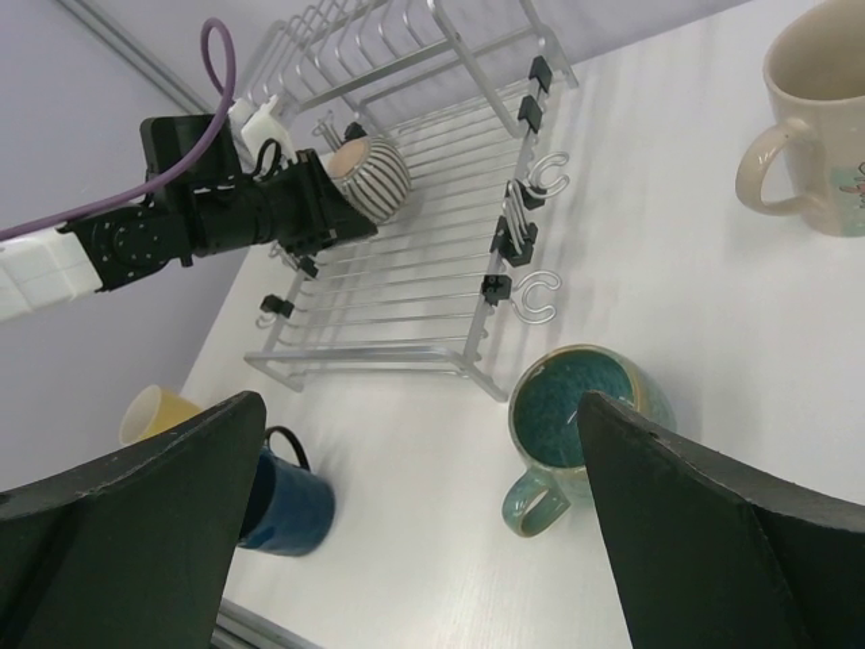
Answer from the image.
Question: What's the approach distance from the fingertips to the dark blue cup? Use mm.
Answer: Around 109 millimeters forward.

Question: Is the mug at column 550, row 388 at a distance of less than 200 millimeters from the tips of the gripper fingers? Answer yes or no.
Answer: no

Question: Do we move right or left to line up with the dark blue cup?
Answer: Should be left.

